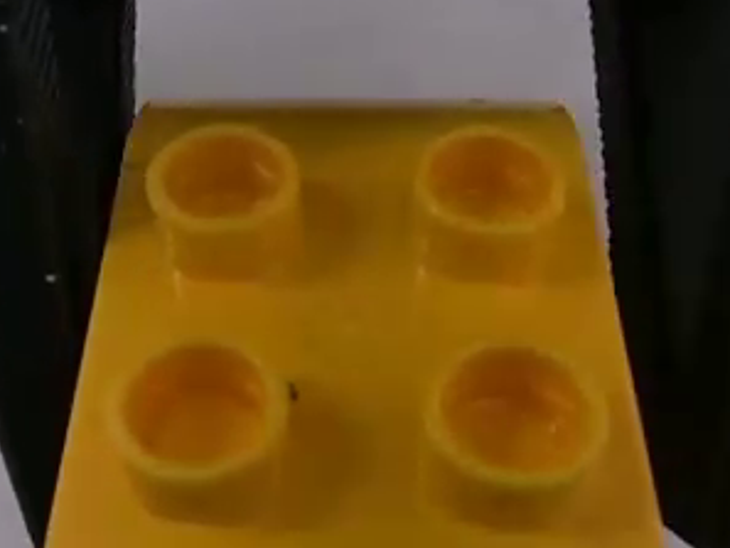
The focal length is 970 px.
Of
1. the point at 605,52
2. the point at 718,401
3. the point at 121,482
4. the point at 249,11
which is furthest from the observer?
the point at 249,11

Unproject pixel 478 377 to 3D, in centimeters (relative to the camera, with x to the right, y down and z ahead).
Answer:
(0.7, 0.7, 6.1)

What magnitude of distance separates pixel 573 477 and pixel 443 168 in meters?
0.024

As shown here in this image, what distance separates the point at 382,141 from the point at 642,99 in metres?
0.033

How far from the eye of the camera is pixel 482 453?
6.1cm

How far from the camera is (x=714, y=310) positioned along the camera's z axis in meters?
0.079

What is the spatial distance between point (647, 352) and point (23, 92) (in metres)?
0.061

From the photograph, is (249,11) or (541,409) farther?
(249,11)

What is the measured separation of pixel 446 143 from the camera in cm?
7.0

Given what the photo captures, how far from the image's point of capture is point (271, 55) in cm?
16.3

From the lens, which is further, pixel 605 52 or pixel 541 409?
pixel 605 52

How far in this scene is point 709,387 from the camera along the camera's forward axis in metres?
0.081

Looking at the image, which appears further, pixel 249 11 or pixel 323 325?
pixel 249 11

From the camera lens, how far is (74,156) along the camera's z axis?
0.236ft

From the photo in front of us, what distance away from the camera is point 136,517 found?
57mm

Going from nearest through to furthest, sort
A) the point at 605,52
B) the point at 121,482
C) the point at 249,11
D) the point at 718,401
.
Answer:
the point at 121,482, the point at 718,401, the point at 605,52, the point at 249,11

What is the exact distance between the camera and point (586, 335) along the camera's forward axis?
0.066 m

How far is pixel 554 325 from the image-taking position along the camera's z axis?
0.218 ft

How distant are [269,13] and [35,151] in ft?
0.368

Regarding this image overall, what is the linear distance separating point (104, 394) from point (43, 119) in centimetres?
1.9

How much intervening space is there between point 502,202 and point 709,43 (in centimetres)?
3.8

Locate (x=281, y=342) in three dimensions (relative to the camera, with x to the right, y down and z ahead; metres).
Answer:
(-0.006, 0.005, 0.065)

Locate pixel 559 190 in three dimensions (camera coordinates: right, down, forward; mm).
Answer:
(13, -6, 69)
